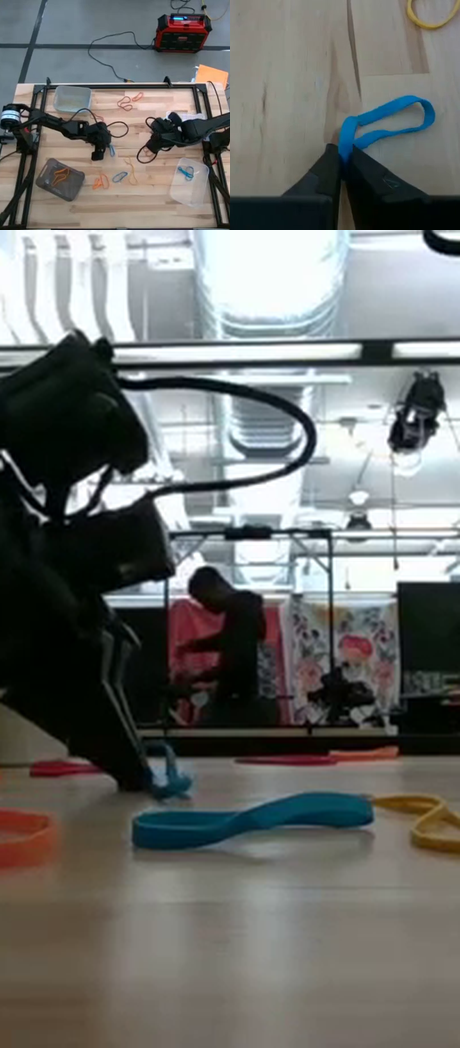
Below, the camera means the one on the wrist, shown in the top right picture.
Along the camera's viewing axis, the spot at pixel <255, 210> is 3.4 cm out.
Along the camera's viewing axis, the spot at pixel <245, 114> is 11.1 cm out.
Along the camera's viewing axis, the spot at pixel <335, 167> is 7.8 cm out.
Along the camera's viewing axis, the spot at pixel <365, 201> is 7.0 cm out.
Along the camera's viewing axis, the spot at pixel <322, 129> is 11.4 cm out.
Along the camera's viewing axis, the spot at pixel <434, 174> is 11.5 cm out.
